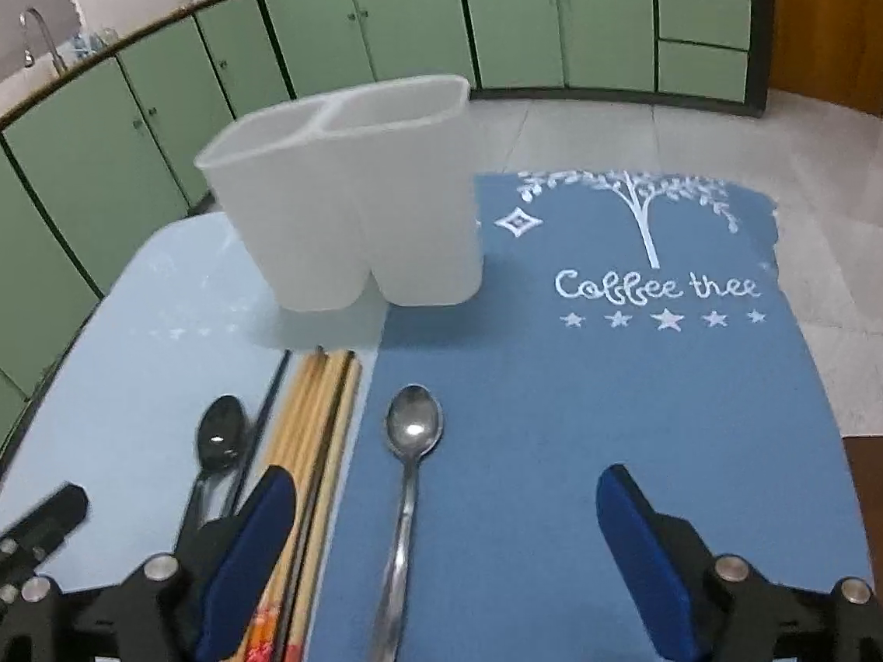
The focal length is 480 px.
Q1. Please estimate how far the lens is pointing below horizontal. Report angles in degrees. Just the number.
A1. 46

